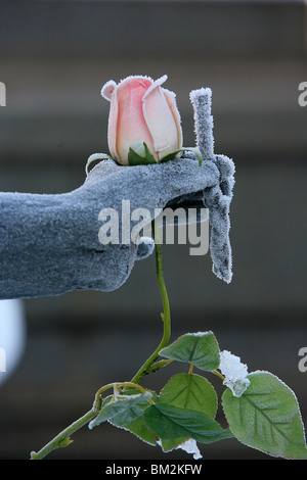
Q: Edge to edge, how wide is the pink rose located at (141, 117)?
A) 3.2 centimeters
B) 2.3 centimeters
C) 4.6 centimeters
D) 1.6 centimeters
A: C) 4.6 centimeters
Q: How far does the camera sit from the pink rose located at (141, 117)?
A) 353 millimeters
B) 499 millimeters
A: B) 499 millimeters
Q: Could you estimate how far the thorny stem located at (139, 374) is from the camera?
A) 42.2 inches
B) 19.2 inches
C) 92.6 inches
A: B) 19.2 inches
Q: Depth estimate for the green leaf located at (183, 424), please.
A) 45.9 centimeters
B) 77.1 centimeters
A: A) 45.9 centimeters
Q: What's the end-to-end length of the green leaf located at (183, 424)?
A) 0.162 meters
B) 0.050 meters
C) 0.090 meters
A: B) 0.050 meters
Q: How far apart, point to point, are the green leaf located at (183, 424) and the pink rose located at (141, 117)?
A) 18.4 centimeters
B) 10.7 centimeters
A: A) 18.4 centimeters
